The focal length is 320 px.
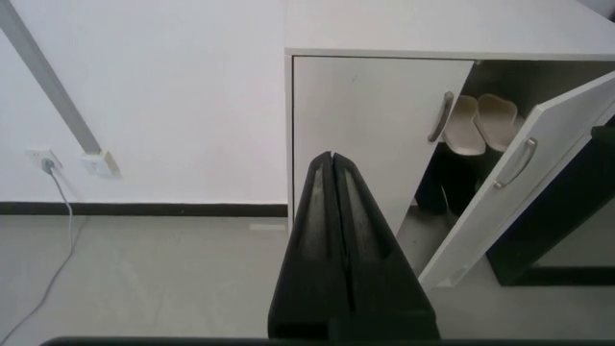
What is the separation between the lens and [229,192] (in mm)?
1018

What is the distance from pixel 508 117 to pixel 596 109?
0.18m

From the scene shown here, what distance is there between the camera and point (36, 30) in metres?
0.65

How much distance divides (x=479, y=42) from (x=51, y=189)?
4.004ft

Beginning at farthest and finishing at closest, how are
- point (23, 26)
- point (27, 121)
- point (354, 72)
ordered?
point (27, 121) > point (23, 26) > point (354, 72)

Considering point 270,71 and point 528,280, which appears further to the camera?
point 528,280

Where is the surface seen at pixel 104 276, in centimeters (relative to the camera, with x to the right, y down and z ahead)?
(-62.3, 31.1, 95.9)

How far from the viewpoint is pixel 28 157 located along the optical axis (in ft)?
2.95

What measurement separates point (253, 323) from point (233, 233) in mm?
299

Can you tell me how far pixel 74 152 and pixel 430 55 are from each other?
0.95 metres

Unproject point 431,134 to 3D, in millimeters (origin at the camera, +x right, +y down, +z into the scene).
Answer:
(196, -64, 497)

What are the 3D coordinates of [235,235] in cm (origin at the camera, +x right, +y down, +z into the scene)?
(-23.9, 20.4, 105.5)

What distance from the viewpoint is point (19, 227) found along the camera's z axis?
1055 mm

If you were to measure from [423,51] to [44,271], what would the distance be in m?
1.20

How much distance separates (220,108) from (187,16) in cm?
21.6

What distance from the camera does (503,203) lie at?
1.803 feet

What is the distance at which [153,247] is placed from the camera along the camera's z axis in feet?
3.35

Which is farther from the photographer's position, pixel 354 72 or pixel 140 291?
pixel 140 291

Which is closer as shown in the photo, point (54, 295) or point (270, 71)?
point (270, 71)

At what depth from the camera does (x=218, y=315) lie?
0.90 m

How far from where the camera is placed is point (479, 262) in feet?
3.38

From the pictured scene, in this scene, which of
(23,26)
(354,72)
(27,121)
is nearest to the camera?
(354,72)

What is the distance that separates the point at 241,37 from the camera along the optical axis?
65.7 cm
